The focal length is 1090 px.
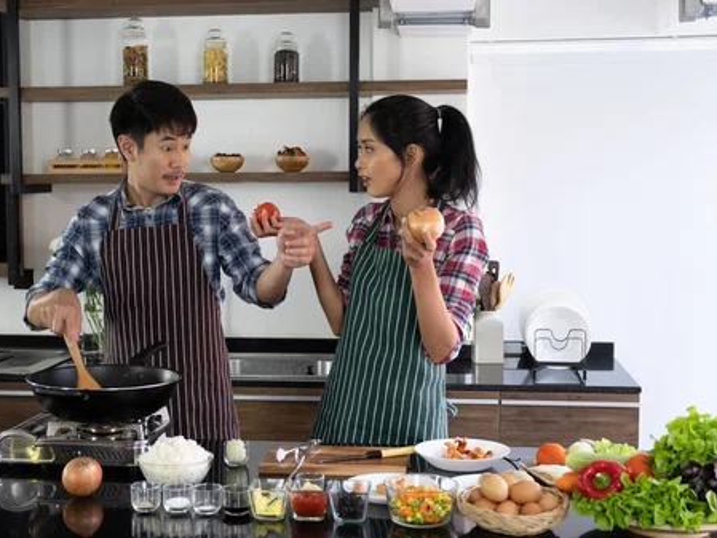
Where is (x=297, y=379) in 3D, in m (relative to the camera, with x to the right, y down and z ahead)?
(-0.22, 0.39, 3.86)

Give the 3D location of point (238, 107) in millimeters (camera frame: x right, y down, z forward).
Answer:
(-481, -647, 4356)

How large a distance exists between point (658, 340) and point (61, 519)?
2878 mm

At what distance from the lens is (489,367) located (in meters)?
4.06

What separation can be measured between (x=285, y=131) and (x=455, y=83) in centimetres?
73

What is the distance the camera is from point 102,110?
4385mm

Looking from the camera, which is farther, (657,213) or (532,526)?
(657,213)

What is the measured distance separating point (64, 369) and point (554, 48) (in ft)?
8.23

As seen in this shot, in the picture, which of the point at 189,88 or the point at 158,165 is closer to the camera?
the point at 158,165

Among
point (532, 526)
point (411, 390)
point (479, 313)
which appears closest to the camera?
point (532, 526)

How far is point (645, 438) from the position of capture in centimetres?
429

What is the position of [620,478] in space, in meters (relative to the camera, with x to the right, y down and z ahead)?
(0.47, 0.38, 1.97)

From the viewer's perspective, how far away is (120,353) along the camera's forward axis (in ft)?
9.73

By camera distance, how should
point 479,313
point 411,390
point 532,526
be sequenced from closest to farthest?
point 532,526 < point 411,390 < point 479,313

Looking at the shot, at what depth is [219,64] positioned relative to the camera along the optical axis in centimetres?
418

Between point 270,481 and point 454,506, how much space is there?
364mm

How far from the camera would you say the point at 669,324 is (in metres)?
4.33

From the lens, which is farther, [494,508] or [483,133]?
[483,133]

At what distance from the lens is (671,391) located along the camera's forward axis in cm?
434

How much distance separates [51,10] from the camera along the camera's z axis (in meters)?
4.21

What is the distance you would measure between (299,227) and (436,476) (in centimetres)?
73

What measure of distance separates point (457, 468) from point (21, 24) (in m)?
2.96

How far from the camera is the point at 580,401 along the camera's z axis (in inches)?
148
